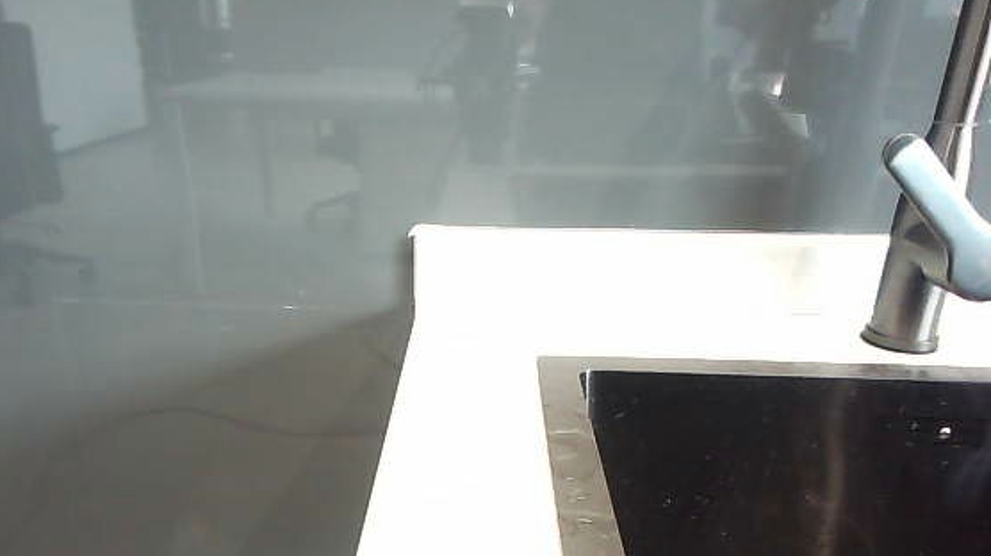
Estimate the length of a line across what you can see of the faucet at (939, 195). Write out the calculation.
Physical size ≈ 21.0 cm
Endpoints: (921, 352), (963, 2)
Size in pixels = √((963 − 921)² + (352 − 2)²) = 353 px
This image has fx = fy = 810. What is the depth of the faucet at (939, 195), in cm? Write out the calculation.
Depth = focal length × physical size / size in pixels = 810 × 21.0 / 353 = 48.2 cm
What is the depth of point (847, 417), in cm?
48.8
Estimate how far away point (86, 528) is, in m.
0.729
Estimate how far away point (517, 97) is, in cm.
57.6
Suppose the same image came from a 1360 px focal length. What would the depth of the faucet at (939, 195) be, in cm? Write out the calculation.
Depth = focal length × physical size / size in pixels = 1360 × 21.0 / 353 = 80.9 cm
